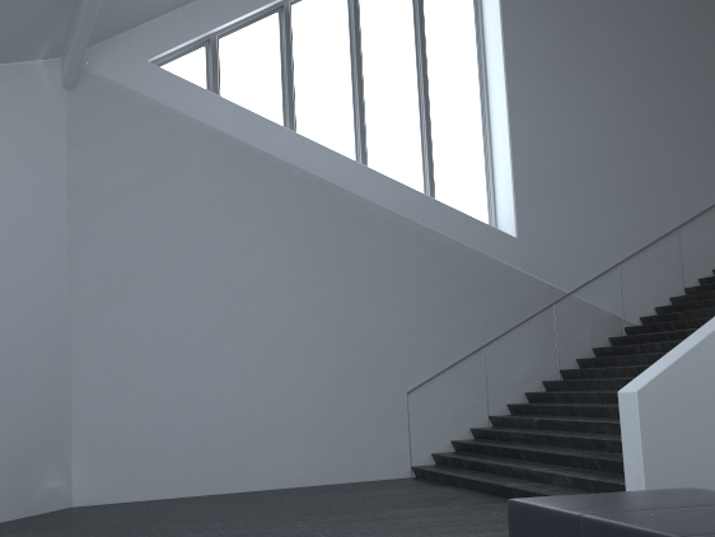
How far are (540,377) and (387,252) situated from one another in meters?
3.45

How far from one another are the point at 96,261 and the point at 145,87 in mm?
2612

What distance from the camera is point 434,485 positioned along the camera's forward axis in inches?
623

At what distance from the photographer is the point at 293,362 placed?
1645cm

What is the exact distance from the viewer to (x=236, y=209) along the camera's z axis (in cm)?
1624

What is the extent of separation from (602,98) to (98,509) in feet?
37.5

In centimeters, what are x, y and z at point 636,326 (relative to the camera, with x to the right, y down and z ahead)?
(467, 96, 1939)

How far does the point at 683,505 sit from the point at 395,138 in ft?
38.4

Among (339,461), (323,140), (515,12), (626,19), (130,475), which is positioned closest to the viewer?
(130,475)

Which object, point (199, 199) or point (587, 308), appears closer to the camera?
point (199, 199)

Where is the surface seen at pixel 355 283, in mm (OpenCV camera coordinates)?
(-35, 218, 17140)

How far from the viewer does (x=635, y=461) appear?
1078 centimetres

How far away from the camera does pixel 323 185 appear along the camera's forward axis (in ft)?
55.9

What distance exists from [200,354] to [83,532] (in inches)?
166

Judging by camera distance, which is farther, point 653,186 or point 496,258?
point 653,186

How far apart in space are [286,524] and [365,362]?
5374mm

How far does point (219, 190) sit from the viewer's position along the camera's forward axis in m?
16.1

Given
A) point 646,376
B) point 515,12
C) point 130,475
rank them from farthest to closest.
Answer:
1. point 515,12
2. point 130,475
3. point 646,376

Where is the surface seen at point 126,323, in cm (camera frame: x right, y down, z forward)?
(-314, 75, 1519)

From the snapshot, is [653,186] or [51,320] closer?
[51,320]

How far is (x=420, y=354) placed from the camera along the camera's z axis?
57.7ft

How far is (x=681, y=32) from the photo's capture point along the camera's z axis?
2142 centimetres

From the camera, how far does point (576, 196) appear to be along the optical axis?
19.6m
